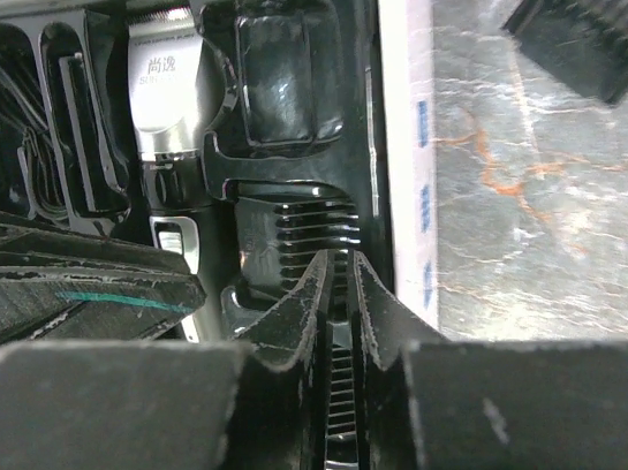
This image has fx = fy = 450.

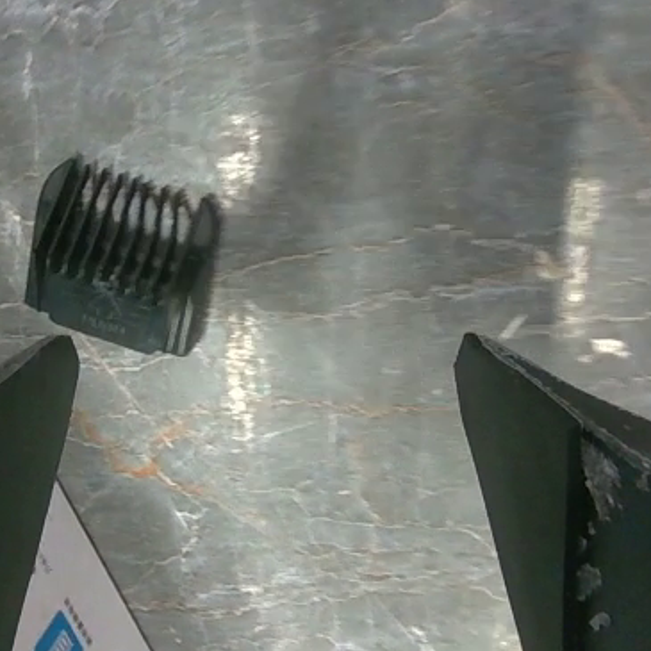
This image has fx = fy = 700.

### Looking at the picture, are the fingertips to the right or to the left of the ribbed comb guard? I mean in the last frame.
right

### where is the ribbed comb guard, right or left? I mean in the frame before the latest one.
right

